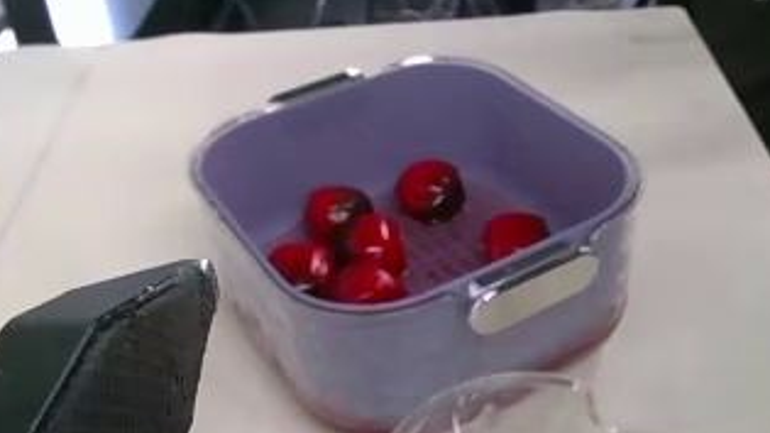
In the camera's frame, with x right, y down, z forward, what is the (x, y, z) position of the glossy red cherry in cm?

-1.0, -1.1, 44.0

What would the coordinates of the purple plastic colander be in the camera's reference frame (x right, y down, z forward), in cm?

-3.1, 4.9, 32.2

